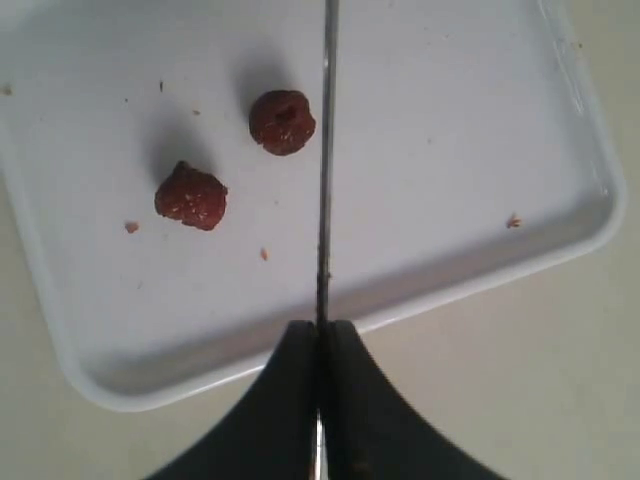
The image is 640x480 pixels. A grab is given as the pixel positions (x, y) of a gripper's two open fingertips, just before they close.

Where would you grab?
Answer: [[223, 113], [336, 139]]

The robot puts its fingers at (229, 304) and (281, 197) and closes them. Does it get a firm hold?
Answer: No

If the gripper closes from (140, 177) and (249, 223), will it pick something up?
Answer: Yes

